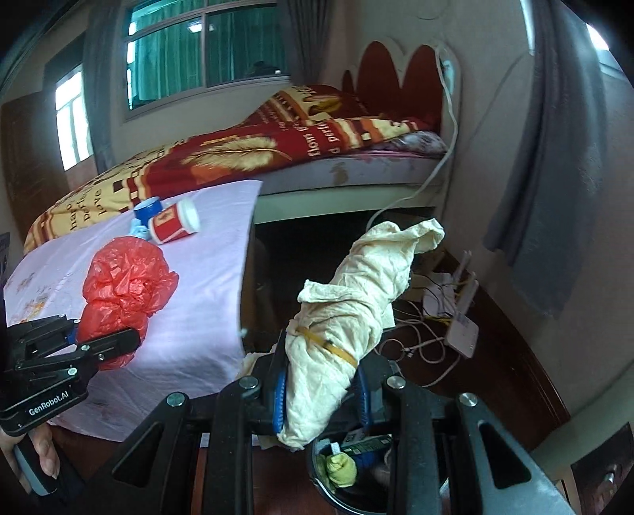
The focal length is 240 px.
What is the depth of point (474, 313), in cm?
75.8
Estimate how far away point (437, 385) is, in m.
0.58
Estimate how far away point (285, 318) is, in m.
0.81
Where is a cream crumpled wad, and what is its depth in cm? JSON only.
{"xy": [357, 301], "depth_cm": 9.0}
